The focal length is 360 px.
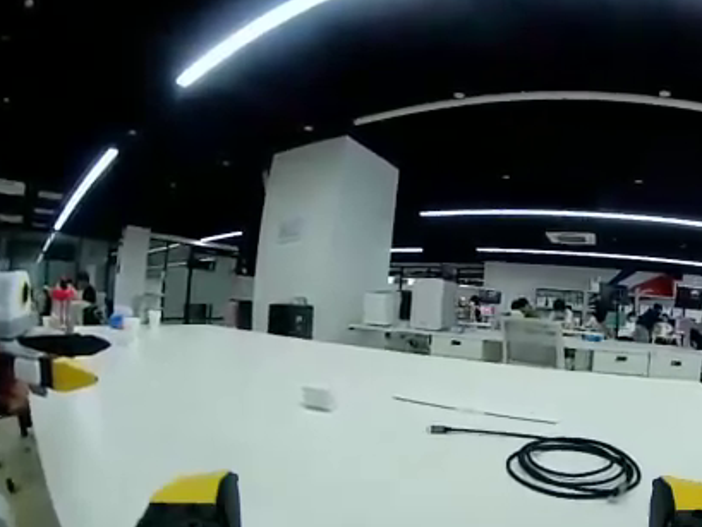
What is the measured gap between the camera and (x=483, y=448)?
37.7cm

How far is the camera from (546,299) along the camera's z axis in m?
4.98

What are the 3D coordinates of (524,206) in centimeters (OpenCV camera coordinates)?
(237.1, -86.6, 465.3)

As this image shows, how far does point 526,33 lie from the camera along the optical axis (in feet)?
6.25

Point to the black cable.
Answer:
(570, 467)

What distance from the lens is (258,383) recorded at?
0.70 meters

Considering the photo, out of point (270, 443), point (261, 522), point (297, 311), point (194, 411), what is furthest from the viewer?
point (297, 311)

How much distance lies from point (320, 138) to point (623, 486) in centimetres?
389.0

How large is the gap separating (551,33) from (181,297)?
22.660 ft

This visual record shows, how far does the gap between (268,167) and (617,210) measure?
470.5 cm

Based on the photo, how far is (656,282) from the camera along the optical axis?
417.4 cm

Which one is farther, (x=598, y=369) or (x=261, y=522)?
(x=598, y=369)

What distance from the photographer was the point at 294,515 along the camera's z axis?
23.3 centimetres

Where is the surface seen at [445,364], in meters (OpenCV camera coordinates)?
(0.286, 0.310, 1.053)

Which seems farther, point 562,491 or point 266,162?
point 266,162

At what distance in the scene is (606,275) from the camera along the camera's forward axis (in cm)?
458.7

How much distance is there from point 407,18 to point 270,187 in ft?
8.05

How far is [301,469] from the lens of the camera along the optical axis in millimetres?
321
